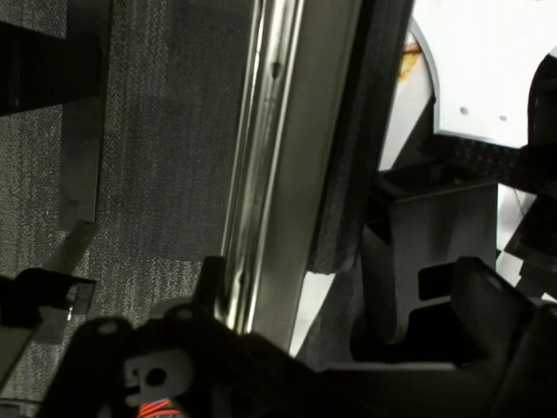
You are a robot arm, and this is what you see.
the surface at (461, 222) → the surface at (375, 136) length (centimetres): 5.3
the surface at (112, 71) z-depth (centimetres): 80.9
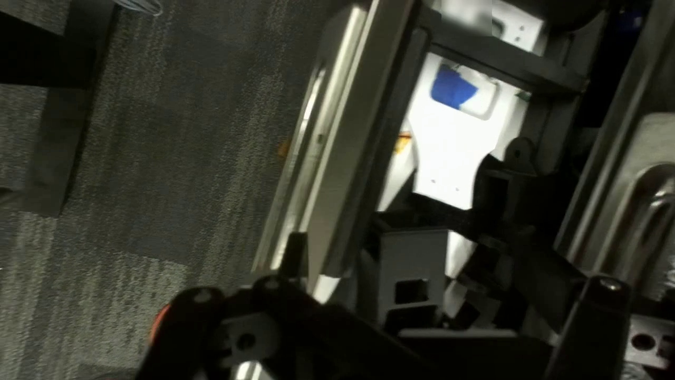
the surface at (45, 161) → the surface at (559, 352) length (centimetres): 92.6
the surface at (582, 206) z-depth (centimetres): 21.6
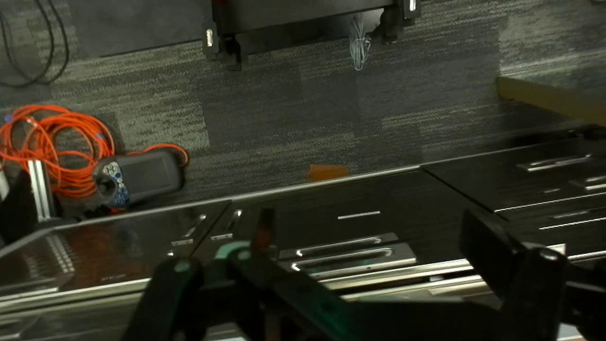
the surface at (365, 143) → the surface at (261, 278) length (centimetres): 113.3
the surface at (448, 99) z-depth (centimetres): 116.6
